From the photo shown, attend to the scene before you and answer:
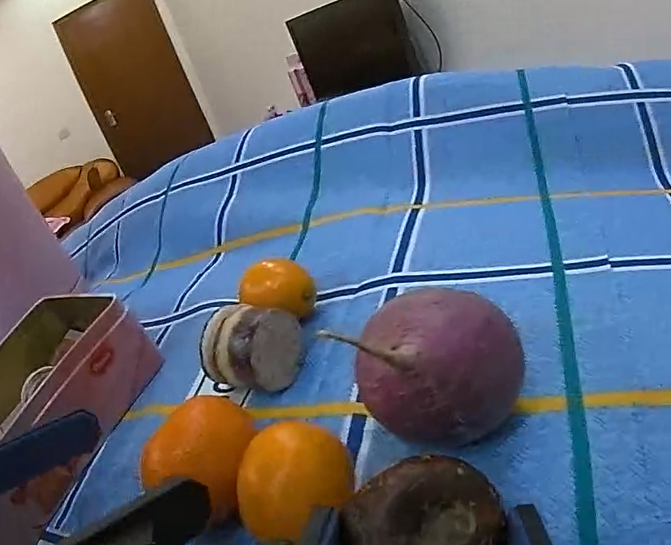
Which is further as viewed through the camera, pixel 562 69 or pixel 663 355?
pixel 562 69

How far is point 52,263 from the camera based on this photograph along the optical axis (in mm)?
430

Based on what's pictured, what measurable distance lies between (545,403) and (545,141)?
0.20 meters

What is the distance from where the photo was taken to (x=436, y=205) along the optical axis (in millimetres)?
292

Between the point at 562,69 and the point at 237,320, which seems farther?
the point at 562,69

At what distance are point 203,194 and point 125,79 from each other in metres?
4.21

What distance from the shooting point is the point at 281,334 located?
20.3cm

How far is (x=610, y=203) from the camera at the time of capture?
0.24m

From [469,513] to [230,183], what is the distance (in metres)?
0.35

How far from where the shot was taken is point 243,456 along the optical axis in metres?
0.14

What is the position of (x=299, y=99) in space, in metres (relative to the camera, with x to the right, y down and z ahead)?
(-0.215, -0.937, 2.534)

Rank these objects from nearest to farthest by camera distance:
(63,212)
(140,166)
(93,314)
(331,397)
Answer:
(331,397)
(93,314)
(63,212)
(140,166)

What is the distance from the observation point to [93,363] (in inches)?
9.05

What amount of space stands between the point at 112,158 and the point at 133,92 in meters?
0.60

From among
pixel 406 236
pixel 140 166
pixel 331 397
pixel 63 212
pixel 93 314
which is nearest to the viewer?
pixel 331 397

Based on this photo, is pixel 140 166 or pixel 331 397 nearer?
pixel 331 397

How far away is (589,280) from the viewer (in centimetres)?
19.0

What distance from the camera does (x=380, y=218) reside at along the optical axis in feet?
1.00

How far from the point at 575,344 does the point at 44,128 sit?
4.53 m

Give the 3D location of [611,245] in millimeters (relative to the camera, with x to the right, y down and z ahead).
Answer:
(127, -18, 205)

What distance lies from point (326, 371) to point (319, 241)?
0.405 ft

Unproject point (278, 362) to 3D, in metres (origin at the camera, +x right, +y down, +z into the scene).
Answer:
(-0.024, 0.036, 0.201)

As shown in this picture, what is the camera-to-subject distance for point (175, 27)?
3.82m
